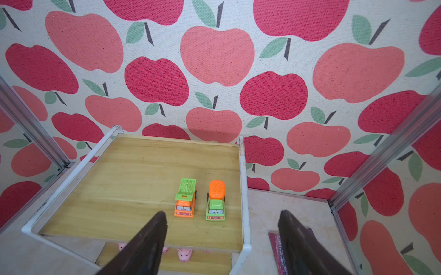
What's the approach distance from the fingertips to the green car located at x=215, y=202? 9.7 centimeters forward.
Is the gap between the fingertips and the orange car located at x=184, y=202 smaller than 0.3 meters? Yes
